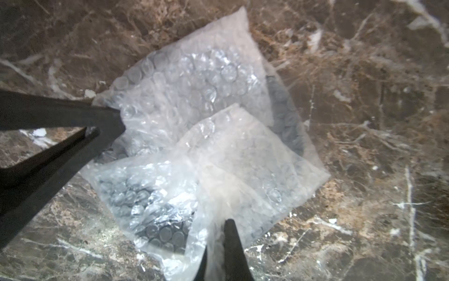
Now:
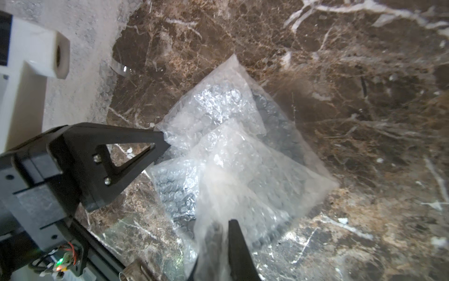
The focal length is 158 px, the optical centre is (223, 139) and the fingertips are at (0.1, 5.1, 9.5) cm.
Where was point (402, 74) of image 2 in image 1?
[414, 88]
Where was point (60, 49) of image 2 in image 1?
out of view
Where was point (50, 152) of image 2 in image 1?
out of view
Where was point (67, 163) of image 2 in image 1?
out of view
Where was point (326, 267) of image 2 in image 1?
[309, 260]
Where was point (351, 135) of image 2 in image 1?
[359, 142]
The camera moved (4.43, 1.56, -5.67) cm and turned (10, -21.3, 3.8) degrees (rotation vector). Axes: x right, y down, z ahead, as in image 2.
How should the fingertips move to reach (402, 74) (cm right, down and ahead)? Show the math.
Same point in image 1: (414, 88)
Lens distortion: small
Corrected for the turn = (414, 88) rotated by (-10, 21.3, -3.8) degrees = (651, 59)
Shift in x = 651 − 402 = 249 px
Pixels from centre = 651 − 223 = 428 px
Depth = (focal length × move right − pixels from centre × move ahead) ÷ shift = (158 × 4.43 − 428 × (-5.67)) ÷ 249 = (699.94 − (-2426.76)) ÷ 249 = 3126.7 ÷ 249 = 12.6 cm
Right of the camera ≈ 14.4 cm
Down from the camera ≈ -4.8 cm
Offset = (right, down, depth) − fingertips = (14.4, -4.8, 12.6) − (0.1, 5.1, 9.5) = (14.3, -9.9, 3.1) cm
Is that point where the fingertips would close? no
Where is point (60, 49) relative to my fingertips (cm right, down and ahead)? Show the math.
Same point in image 1: out of view, so can't triangulate
Estimated depth ≈ 11.5 cm
Right of the camera ≈ -12.0 cm
Down from the camera ≈ -6.1 cm
Offset = (right, down, depth) − fingertips = (-12.0, -6.1, 11.5) − (0.1, 5.1, 9.5) = (-12.1, -11.2, 2.0) cm
Is that point where the fingertips would close? no
